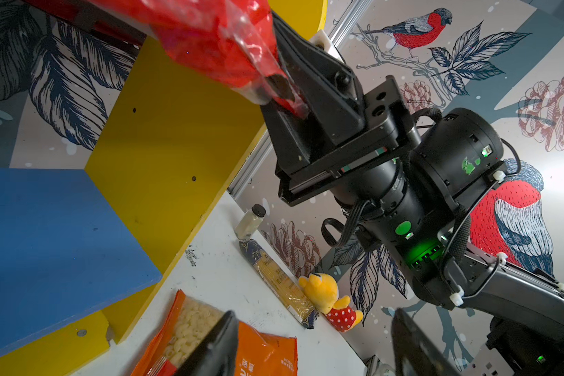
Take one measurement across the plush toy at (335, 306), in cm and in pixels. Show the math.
Actual size ≈ 19.0 cm
Edge pixels: (309, 275), (353, 326)
Size in the image = √((353 - 309)² + (326 - 275)²) = 67 px
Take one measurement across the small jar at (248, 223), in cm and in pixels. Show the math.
Actual size ≈ 11.7 cm
Edge pixels: (239, 239), (261, 205)
Size in the image = √((261 - 239)² + (239 - 205)²) = 40 px
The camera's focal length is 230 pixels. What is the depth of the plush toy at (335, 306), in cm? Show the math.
Depth = focal length × actual size / size in the image = 230 × 19.0 / 67 = 65.2 cm
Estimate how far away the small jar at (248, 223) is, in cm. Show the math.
Depth = focal length × actual size / size in the image = 230 × 11.7 / 40 = 67.3 cm
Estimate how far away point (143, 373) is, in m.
0.313
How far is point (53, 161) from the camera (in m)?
0.459
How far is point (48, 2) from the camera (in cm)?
23.4
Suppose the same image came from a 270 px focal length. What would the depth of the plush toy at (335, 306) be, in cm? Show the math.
Depth = focal length × actual size / size in the image = 270 × 19.0 / 67 = 76.6 cm
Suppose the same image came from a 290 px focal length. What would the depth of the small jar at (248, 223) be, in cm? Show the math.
Depth = focal length × actual size / size in the image = 290 × 11.7 / 40 = 84.8 cm
